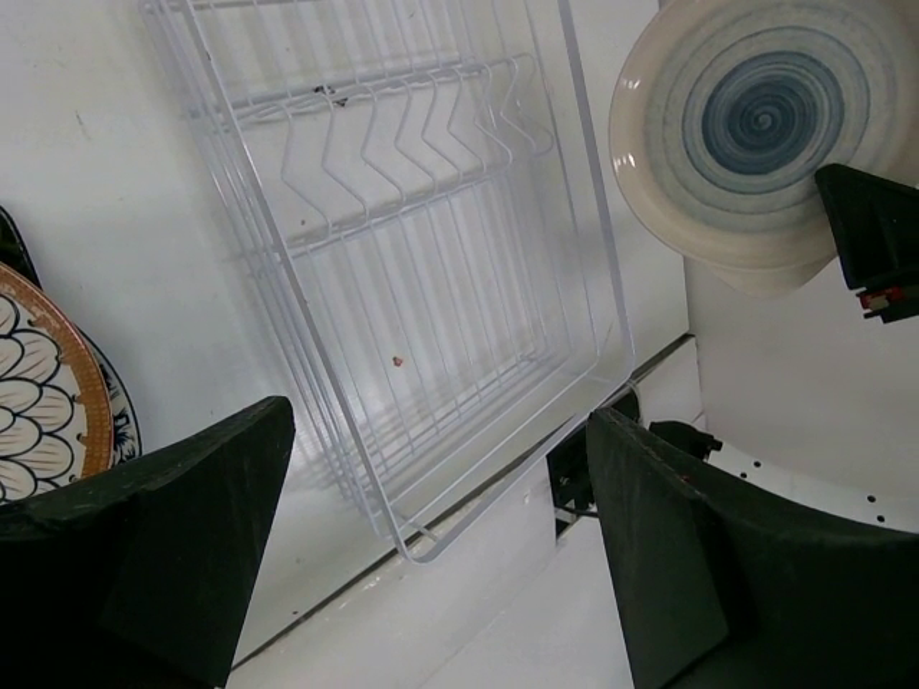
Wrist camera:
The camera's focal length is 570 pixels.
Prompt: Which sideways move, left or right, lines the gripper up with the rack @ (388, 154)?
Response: Left

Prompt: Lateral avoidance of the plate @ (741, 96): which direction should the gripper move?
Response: Left

